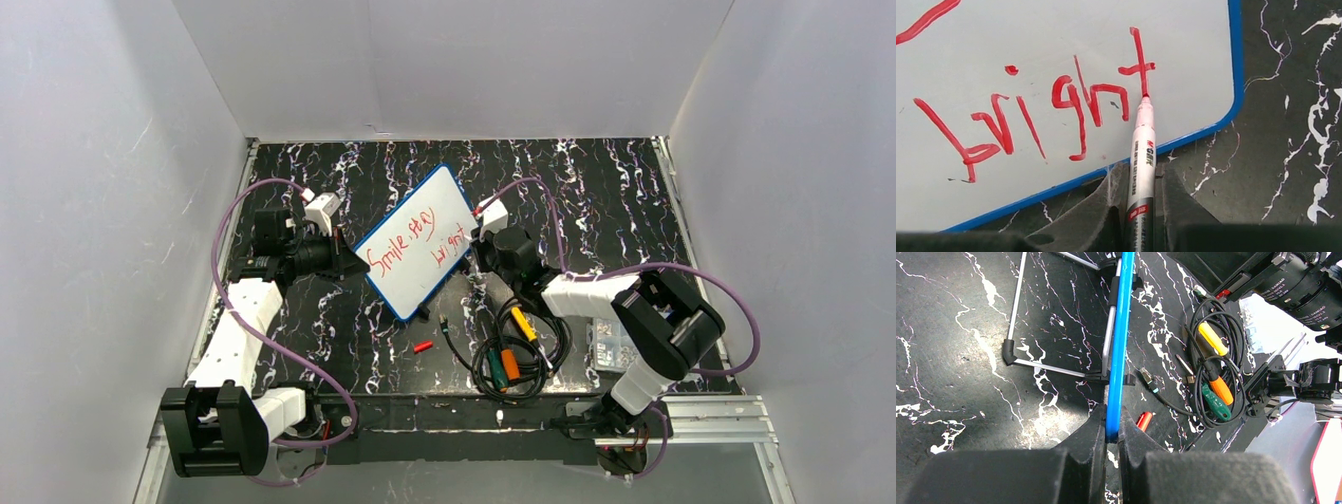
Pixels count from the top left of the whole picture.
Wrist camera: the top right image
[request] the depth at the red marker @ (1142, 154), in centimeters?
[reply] The depth of the red marker @ (1142, 154) is 14.2cm.
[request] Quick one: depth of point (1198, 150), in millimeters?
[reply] The distance between the lens and point (1198, 150) is 230mm.
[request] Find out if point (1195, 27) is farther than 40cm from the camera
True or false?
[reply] False
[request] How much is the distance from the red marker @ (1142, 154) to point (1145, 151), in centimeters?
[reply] The actual distance between the red marker @ (1142, 154) and point (1145, 151) is close to 0.2cm.
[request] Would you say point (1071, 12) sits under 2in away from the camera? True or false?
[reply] False
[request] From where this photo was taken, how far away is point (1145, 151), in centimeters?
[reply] The range from the camera to point (1145, 151) is 14.3cm.
